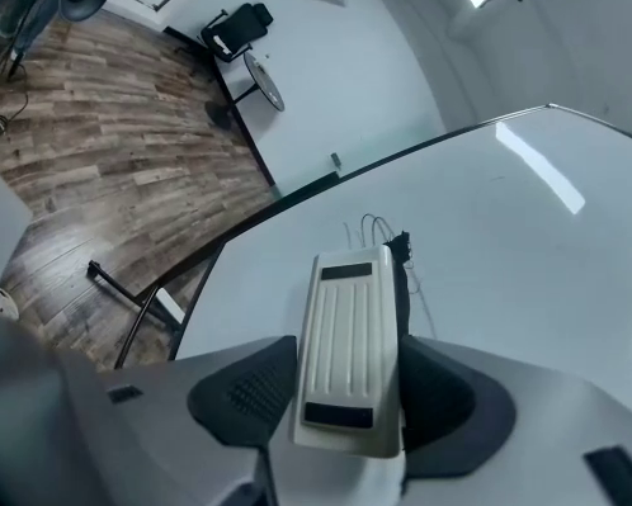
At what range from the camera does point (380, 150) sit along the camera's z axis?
2074 mm

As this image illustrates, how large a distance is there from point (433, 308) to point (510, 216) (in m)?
0.125

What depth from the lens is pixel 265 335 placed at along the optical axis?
0.647 ft

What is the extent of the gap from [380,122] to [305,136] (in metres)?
0.918

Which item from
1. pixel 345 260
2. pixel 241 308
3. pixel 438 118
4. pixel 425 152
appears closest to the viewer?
pixel 345 260

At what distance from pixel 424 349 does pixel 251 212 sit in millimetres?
2119

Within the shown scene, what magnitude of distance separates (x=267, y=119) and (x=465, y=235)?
2666 mm

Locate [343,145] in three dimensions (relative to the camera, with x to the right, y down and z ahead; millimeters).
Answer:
(300, -1308, 2119)

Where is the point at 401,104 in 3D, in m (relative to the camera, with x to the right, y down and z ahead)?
(0.949, -1.762, 1.763)

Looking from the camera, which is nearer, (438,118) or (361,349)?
(361,349)

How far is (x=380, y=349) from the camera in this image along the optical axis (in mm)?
81

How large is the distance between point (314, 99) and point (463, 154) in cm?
237.6

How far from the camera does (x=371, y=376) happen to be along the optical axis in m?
0.076

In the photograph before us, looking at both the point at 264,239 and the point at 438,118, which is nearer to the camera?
the point at 264,239

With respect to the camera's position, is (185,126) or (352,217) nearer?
(352,217)

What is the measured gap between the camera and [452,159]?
0.759 feet

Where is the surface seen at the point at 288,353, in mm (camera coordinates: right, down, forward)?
(-14, 49, 89)

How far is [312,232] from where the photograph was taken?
0.283 m

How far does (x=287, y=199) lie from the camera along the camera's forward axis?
40.8 centimetres

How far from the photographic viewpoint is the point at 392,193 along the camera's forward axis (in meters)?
0.248

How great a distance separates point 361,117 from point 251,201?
1591 mm

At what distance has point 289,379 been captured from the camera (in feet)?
0.288

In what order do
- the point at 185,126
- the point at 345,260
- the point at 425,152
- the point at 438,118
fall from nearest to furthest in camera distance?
the point at 345,260 < the point at 425,152 < the point at 185,126 < the point at 438,118
